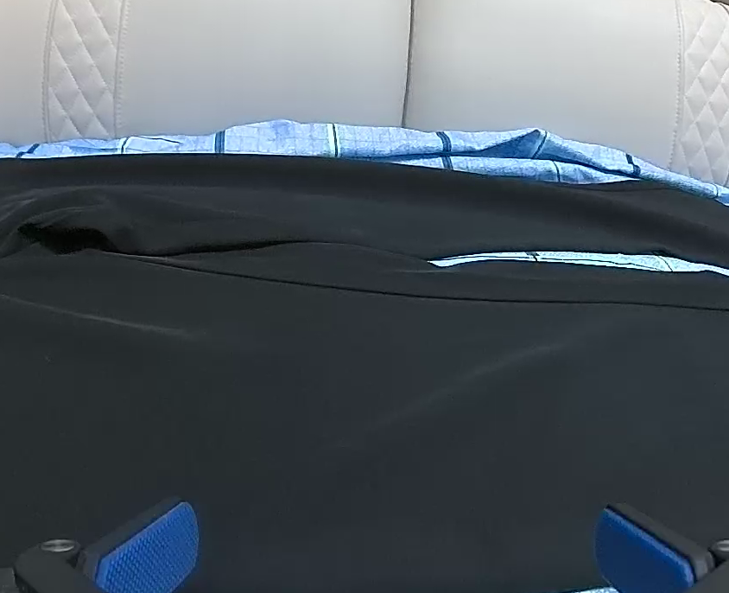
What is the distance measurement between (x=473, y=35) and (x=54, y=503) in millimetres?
552

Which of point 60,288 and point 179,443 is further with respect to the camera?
point 60,288

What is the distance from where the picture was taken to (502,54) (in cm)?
58.7

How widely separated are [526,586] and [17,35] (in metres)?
0.67

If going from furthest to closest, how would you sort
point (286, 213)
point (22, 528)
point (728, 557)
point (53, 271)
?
point (286, 213) → point (53, 271) → point (22, 528) → point (728, 557)

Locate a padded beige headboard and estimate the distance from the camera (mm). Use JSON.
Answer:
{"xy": [406, 24], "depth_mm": 595}

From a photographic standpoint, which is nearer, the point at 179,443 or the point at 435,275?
the point at 179,443

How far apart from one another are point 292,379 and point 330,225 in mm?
168

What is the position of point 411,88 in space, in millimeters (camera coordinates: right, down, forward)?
(44, -204, 606)

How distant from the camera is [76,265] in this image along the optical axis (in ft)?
1.06

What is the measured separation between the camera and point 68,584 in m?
0.07

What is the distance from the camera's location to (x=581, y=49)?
1.901 feet

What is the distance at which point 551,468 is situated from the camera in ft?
0.74

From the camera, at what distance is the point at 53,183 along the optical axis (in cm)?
46.8

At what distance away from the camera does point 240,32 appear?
0.57 metres

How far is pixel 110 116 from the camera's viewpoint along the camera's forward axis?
578 millimetres

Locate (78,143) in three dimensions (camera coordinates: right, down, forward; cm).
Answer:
(-27.0, -14.8, 55.4)
